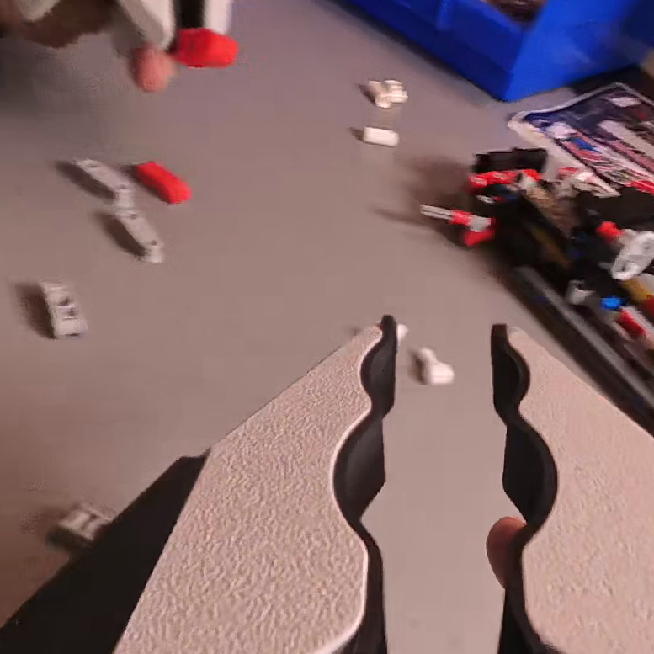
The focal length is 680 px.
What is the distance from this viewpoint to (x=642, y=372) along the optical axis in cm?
27.2

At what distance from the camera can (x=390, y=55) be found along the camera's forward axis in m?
0.479

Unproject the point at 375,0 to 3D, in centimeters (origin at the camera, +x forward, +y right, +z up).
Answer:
(49.9, 4.0, 22.5)

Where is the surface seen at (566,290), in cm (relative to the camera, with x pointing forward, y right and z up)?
(30.1, 11.2, 1.7)

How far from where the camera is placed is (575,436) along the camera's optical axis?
0.307 ft

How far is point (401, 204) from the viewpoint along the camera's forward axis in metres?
0.344

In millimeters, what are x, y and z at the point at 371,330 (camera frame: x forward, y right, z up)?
(129, 9, -1)

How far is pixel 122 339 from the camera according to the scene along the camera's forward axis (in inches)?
9.50

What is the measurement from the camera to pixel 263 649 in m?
0.069

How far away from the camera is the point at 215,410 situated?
226mm

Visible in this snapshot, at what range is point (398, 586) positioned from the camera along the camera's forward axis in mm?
190

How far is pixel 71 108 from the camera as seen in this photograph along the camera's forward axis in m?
0.338
